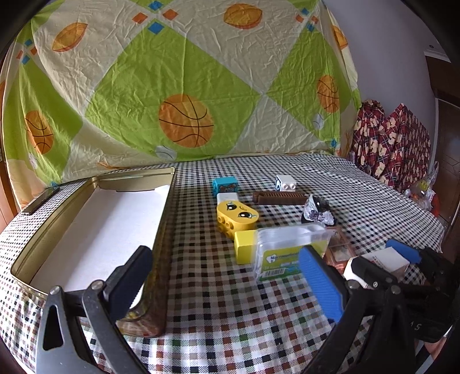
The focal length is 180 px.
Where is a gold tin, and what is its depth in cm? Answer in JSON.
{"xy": [146, 320], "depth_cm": 9.0}
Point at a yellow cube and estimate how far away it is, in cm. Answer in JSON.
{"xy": [245, 239], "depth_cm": 18.1}
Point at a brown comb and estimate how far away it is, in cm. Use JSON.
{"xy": [262, 198], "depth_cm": 29.5}
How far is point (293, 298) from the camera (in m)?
0.139
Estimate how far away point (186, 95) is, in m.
0.416
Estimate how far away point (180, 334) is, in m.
0.109
